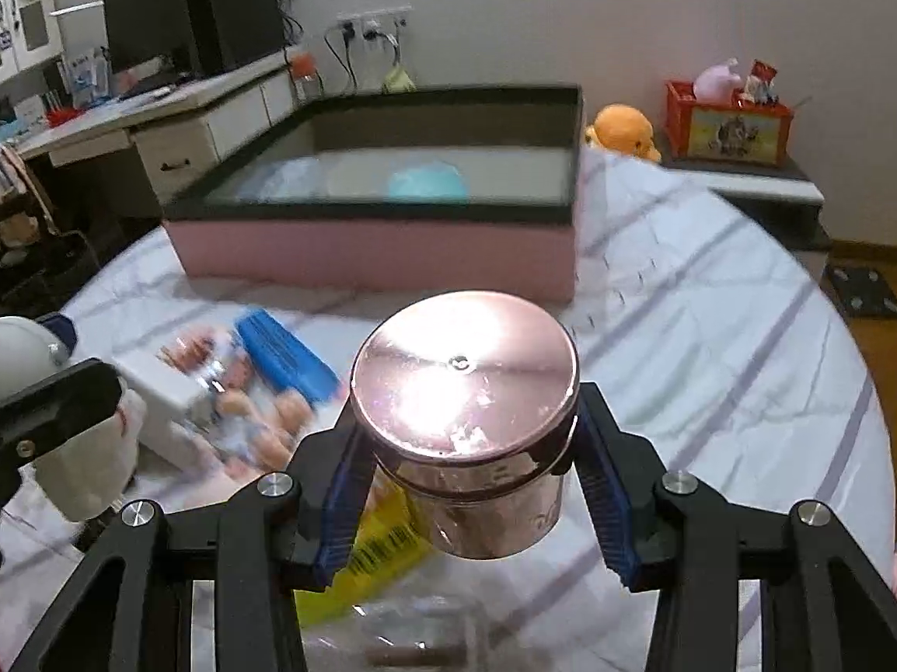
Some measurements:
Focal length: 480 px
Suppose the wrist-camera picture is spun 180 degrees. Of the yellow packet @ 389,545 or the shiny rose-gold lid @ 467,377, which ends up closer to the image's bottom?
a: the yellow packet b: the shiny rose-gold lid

b

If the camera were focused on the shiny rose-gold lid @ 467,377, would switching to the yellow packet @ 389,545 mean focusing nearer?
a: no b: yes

a

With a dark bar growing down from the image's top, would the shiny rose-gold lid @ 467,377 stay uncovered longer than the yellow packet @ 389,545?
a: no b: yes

a

